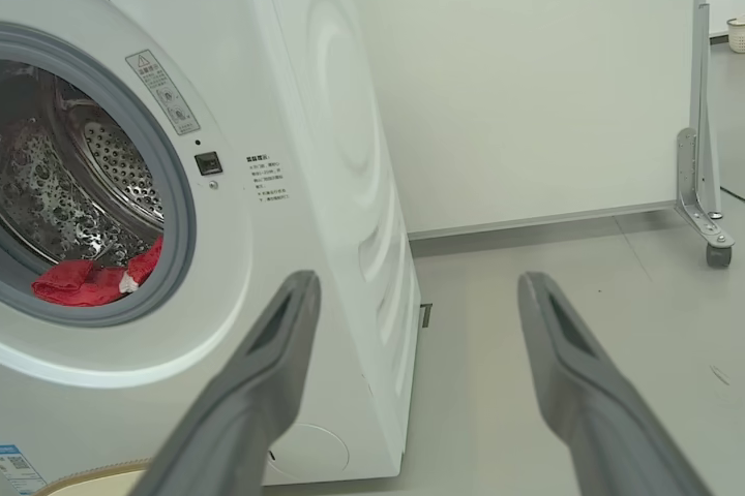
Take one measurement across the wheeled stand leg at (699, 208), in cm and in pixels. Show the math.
Actual span ≈ 24.5 cm
Edge pixels: (677, 144), (719, 266)
Span in the image = √((719 - 677)² + (266 - 144)²) = 129 px
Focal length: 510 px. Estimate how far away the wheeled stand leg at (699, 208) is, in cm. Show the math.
Depth = focal length · actual span / span in the image = 510 · 24.5 / 129 = 96.9 cm
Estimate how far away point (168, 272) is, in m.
0.54
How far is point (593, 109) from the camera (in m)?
0.93
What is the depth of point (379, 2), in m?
0.89
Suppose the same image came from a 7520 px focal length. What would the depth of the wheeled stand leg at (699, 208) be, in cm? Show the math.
Depth = focal length · actual span / span in the image = 7520 · 24.5 / 129 = 1428.2 cm
